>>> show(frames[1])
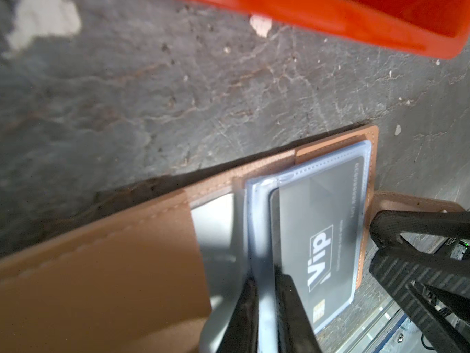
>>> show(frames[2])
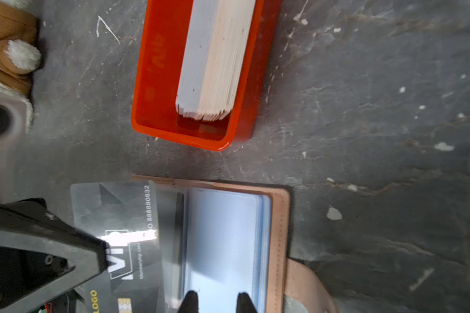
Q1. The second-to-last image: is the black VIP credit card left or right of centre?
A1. right

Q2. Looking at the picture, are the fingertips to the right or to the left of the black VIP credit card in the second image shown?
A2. right

